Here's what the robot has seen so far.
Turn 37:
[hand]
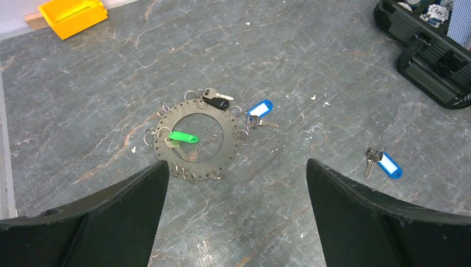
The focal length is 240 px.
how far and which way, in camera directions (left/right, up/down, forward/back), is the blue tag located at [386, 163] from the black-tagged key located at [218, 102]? 26.8 cm right, then 10.1 cm down, then 3.6 cm back
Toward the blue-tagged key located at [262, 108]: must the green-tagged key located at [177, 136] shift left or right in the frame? right
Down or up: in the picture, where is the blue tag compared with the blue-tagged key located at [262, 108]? down
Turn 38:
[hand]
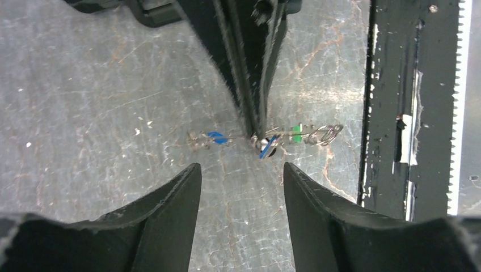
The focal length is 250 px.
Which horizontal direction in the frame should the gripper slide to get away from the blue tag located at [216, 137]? right
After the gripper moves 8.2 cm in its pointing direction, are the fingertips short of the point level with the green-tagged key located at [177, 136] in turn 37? yes
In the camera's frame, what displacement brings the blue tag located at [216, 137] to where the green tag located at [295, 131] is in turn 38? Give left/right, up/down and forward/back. 12.1 cm right, then 0.9 cm up, then 1.4 cm back
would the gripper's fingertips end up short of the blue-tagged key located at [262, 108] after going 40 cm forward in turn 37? no
